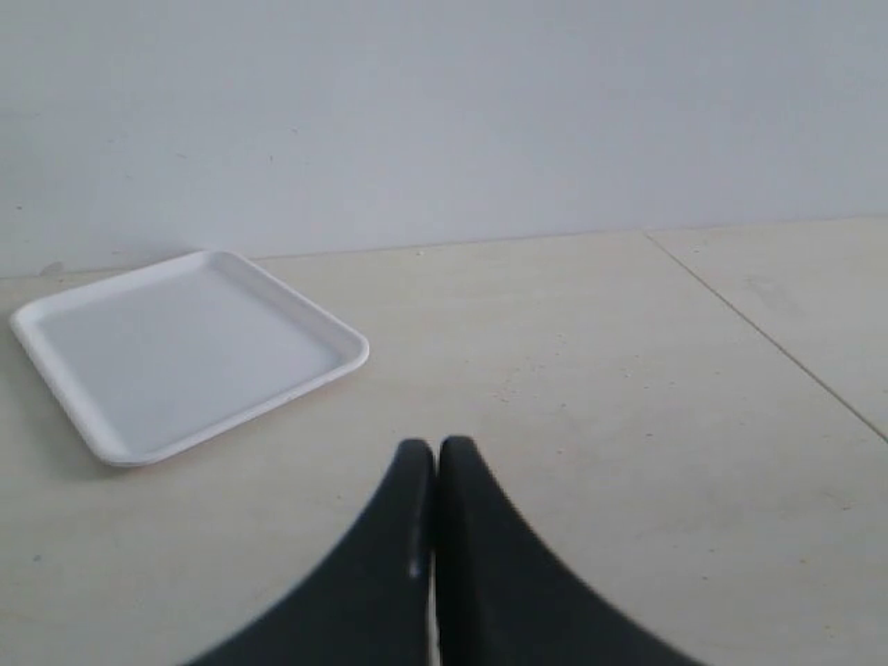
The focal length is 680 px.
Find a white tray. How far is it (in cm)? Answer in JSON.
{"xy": [164, 354], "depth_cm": 52.0}
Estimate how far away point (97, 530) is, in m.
0.372
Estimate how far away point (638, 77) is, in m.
0.654
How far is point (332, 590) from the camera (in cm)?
7.3
